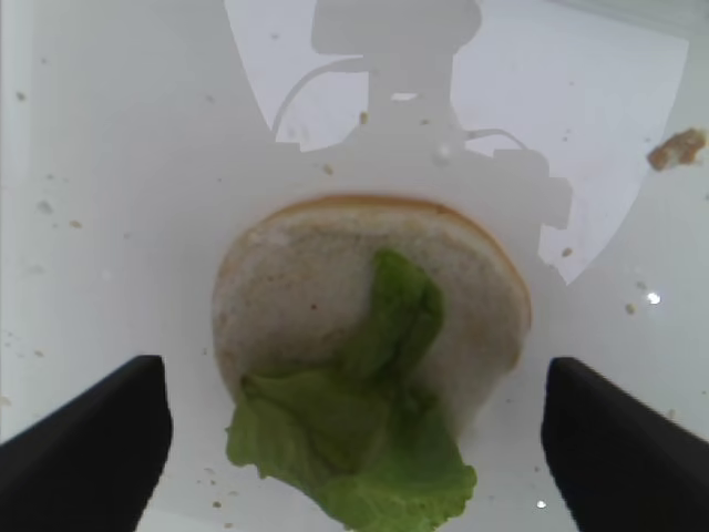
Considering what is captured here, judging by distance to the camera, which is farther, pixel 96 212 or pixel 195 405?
pixel 195 405

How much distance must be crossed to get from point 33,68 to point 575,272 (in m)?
0.154

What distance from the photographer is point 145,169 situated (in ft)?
0.488

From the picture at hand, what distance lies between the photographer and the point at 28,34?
13.8 cm

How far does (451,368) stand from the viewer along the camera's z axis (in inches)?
5.95

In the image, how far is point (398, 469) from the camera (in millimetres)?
150

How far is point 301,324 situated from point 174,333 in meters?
0.046

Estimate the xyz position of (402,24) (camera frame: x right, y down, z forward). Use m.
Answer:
(0.011, -0.054, 0.131)

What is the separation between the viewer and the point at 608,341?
0.157 meters

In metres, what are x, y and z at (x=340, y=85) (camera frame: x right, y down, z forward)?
(-0.004, -0.041, 0.137)

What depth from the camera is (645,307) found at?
152mm

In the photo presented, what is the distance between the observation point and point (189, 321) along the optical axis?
166 mm

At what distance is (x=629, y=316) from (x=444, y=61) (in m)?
0.088

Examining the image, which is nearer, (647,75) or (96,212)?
(647,75)

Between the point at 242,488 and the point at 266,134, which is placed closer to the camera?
the point at 266,134

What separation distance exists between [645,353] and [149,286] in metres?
0.147

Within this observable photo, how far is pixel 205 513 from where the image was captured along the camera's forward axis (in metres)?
0.195

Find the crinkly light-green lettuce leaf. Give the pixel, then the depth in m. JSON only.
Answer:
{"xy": [361, 438], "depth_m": 0.138}
